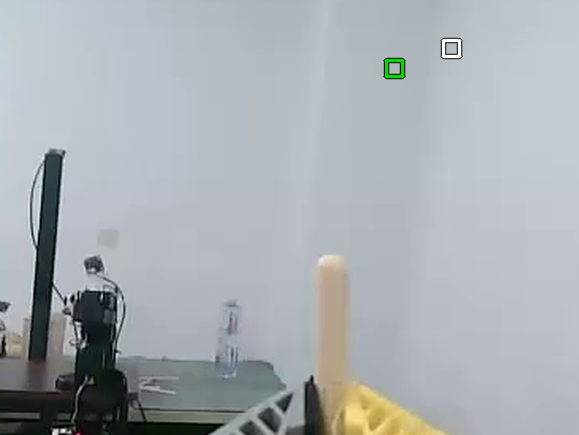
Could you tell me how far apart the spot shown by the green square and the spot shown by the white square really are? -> About 0.21 metres.
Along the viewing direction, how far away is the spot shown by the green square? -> It's roughly 1.62 metres from the lens.
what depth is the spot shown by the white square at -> 1.43 metres from the camera.
